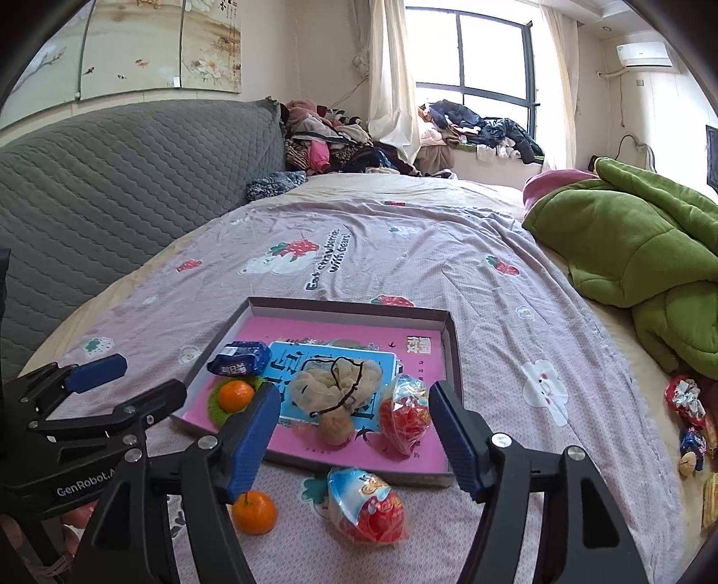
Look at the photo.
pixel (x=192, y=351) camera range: 341 millimetres
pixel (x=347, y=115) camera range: 2081 millimetres
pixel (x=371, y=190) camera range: 1118 millimetres
